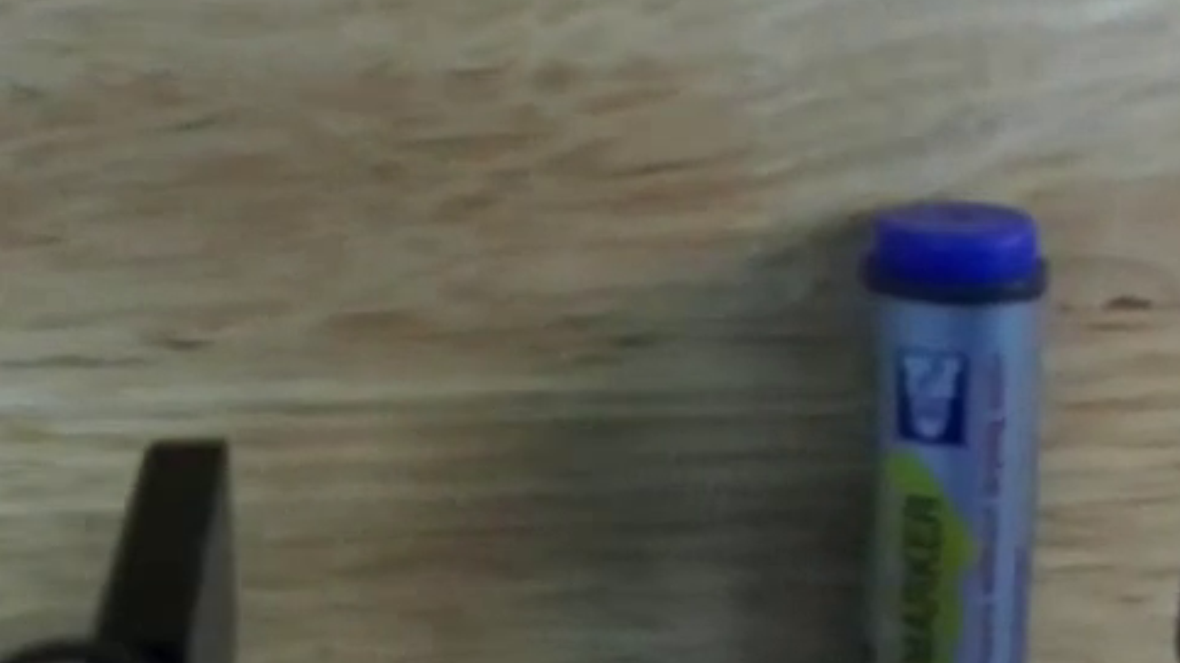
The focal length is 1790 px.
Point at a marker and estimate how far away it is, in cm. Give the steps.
Position in the image: (959, 586)
Edge pixels: (876, 548), (1032, 548)
Apparent size = 1032 − 876 = 156 px
Real size ≈ 1.6 cm
Depth = focal length × real size / apparent size = 1790 × 1.6 / 156 = 18.4 cm
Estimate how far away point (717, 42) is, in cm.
19.3
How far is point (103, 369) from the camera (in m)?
0.199
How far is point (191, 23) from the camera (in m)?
0.190
